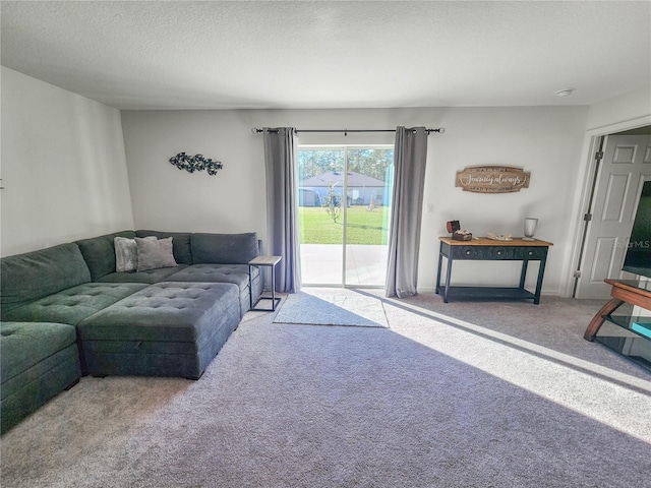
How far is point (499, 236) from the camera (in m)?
3.366
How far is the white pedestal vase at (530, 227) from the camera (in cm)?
340.0
